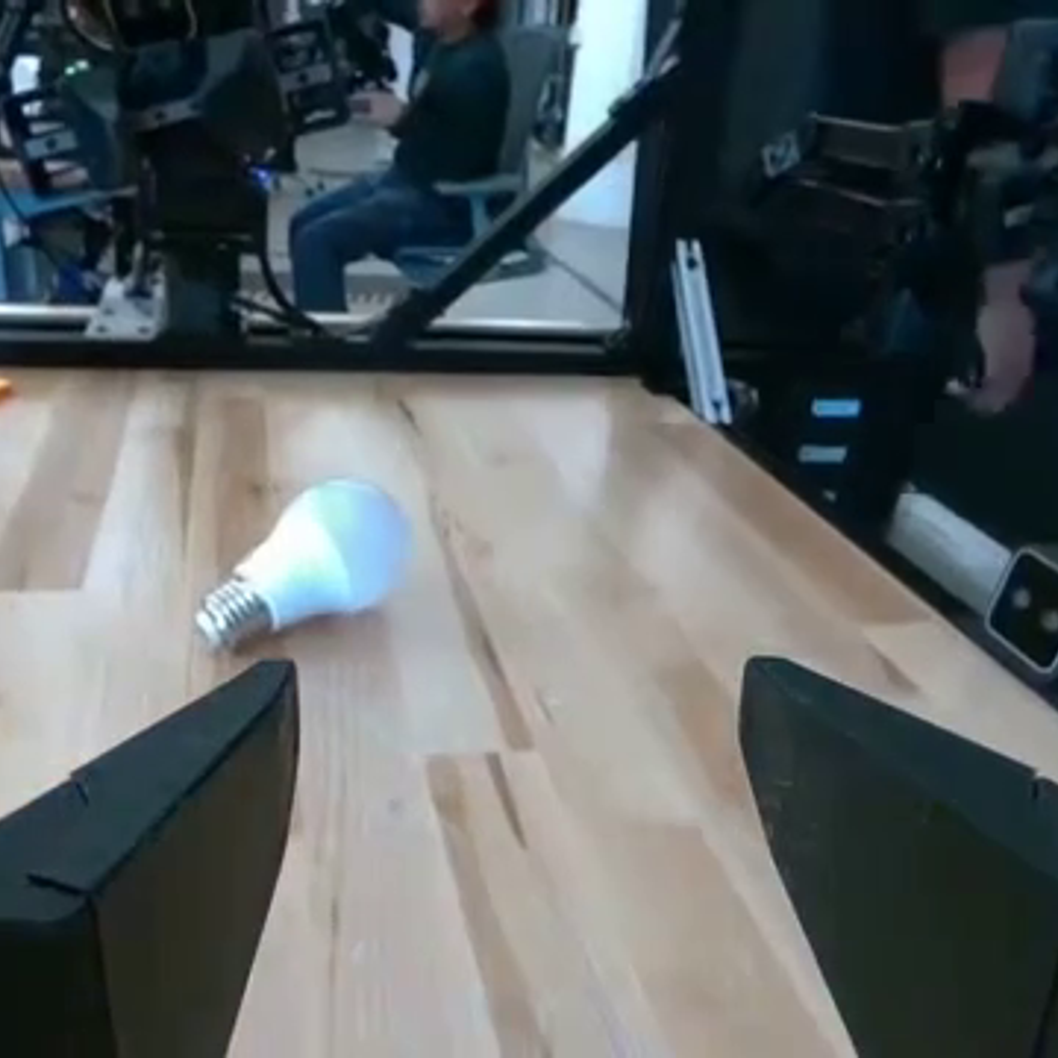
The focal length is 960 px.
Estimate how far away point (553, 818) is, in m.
0.319
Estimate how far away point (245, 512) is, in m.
0.506
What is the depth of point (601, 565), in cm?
48.3
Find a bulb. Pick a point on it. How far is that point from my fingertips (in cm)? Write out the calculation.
Where the fingertips would meet: pixel (535, 702), depth ≈ 11.0 cm
Bulb: pixel (327, 562), depth ≈ 38.6 cm
Forward = object depth - fingertip depth = 38.6 - 11.0 = 27.6 cm
Right of the fingertips ≈ -5.8 cm
Down from the fingertips ≈ -0.8 cm
Distance = sqrt(forward^2 + right^2 + down^2) = sqrt(27.6^2 + (-5.8)^2 + (-0.8)^2) = 28.2 cm
